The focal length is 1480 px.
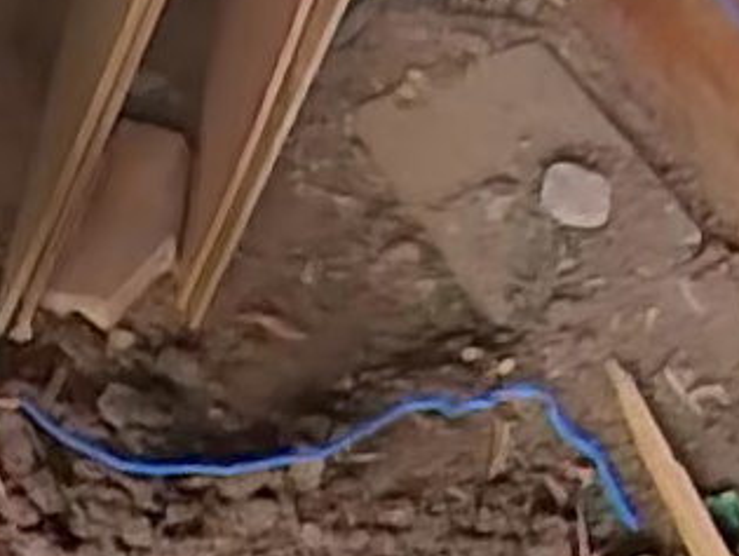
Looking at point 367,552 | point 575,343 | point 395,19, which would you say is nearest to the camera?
point 367,552

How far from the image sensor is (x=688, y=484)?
487 millimetres

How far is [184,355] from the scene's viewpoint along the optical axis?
1.666 ft

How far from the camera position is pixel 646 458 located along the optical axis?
492 mm

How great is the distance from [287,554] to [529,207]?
164 millimetres

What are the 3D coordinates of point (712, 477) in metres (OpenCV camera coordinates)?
(0.115, 0.067, 0.496)

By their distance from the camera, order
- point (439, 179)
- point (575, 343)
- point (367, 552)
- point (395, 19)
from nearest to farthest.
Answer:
1. point (367, 552)
2. point (575, 343)
3. point (439, 179)
4. point (395, 19)

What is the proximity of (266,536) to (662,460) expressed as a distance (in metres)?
0.136

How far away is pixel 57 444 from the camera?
47.1 cm

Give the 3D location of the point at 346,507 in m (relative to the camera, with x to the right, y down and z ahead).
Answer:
(-0.007, 0.071, 0.456)

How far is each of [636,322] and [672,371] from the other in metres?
0.021

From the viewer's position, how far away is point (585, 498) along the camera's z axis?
486mm

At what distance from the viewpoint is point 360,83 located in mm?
588

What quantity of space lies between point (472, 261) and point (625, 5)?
124 mm

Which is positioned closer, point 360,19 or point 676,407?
point 676,407

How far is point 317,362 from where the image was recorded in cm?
51.6

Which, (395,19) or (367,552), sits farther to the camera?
(395,19)

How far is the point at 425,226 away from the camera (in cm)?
54.2

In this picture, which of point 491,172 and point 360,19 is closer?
point 491,172

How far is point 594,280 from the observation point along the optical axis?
20.18 inches

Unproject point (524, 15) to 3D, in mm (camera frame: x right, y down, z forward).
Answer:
(63, -107, 608)

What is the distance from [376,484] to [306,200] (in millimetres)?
150

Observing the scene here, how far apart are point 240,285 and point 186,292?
0.097ft
